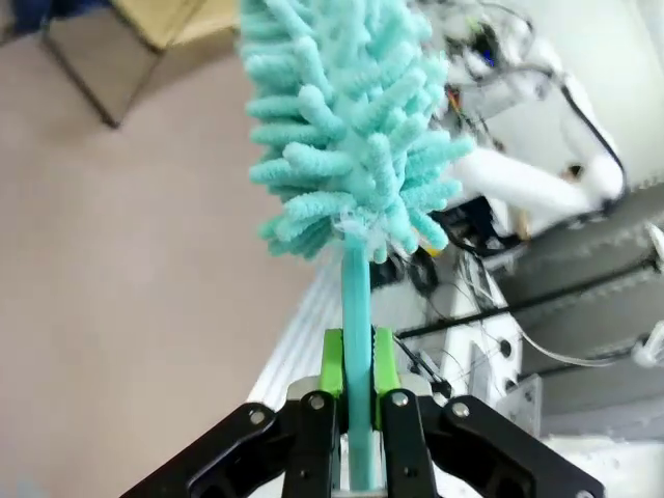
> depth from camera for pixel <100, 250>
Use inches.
about 15.0 in
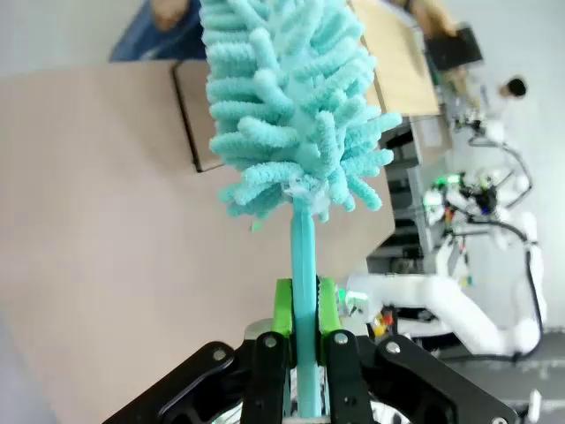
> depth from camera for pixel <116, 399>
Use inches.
about 15.6 in
